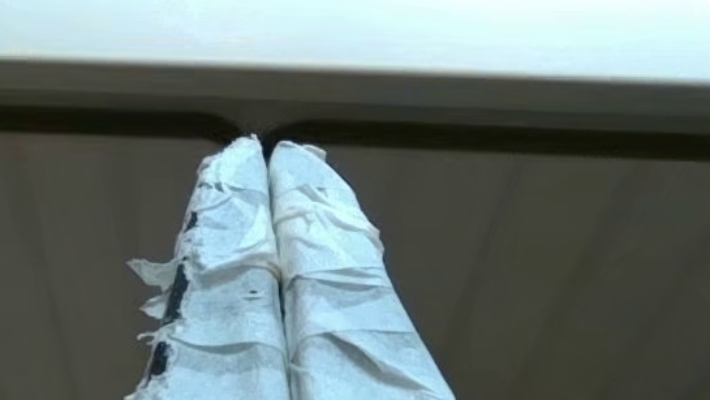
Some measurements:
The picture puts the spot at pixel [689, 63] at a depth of 341 mm.
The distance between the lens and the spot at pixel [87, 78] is 294 mm.
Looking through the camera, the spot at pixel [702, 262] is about 385 mm away.
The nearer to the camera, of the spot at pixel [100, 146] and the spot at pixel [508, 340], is the spot at pixel [100, 146].
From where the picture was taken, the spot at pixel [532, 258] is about 375 mm away.
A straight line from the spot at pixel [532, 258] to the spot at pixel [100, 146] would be 187 mm long.
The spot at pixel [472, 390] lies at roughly 454 mm from the camera.
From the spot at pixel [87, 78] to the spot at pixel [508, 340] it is 237 mm.
